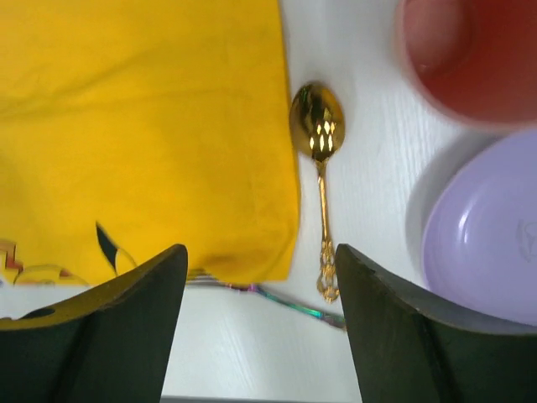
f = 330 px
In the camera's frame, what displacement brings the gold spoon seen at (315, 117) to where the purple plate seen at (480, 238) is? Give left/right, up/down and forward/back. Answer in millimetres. right 142 millimetres; down 92 millimetres; forward 31 millimetres
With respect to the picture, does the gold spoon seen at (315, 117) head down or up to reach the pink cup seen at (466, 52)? up
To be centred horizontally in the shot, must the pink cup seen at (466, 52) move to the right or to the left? left
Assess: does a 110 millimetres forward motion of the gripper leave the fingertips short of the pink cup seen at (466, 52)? yes
